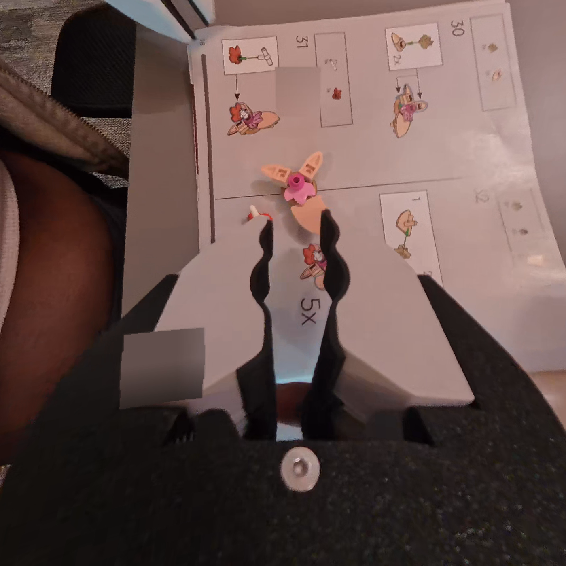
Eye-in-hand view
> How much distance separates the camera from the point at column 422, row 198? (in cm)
about 16.1cm
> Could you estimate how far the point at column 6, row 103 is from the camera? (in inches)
about 8.4in
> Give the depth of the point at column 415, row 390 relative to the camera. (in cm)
about 6.6cm
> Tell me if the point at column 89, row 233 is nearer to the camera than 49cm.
yes
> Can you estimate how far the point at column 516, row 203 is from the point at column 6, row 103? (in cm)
about 31.6cm
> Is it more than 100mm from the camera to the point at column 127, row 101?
yes
